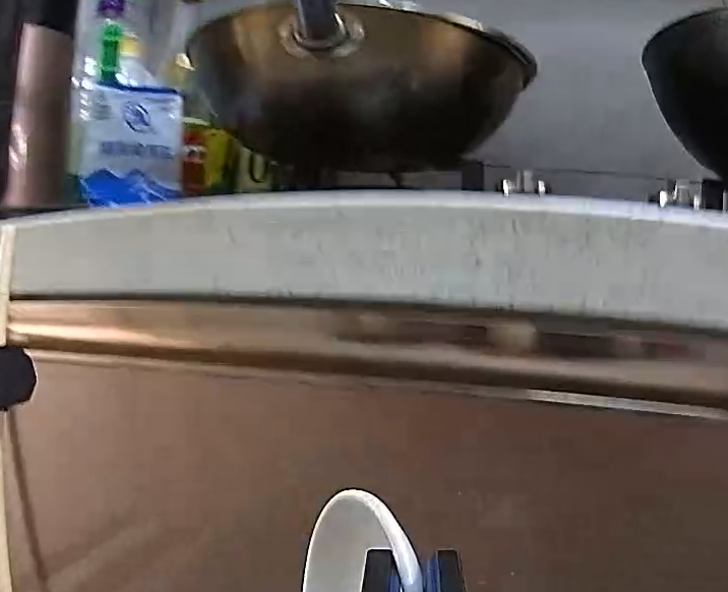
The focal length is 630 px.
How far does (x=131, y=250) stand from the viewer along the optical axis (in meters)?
0.312

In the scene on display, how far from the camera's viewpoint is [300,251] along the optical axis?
279 millimetres

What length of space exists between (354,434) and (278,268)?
0.084 metres

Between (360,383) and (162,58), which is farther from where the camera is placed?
(162,58)

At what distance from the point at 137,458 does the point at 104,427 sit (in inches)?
1.13

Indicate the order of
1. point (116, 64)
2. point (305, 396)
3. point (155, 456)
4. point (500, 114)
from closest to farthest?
point (305, 396) → point (155, 456) → point (500, 114) → point (116, 64)

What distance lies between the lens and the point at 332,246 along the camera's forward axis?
0.274m

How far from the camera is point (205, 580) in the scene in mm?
326

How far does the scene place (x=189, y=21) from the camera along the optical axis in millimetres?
697

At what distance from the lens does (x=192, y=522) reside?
1.062 ft

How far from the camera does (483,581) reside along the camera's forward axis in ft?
0.888

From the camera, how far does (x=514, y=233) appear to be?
0.247m

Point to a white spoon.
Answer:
(341, 557)

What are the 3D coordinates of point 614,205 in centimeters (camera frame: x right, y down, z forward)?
(10.3, -4.0, 24.7)

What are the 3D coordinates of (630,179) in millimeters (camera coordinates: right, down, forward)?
(339, -161, 754)

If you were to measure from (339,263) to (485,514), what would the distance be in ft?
0.426

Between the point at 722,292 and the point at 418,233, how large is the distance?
12.7 cm

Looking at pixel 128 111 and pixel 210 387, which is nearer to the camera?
pixel 210 387
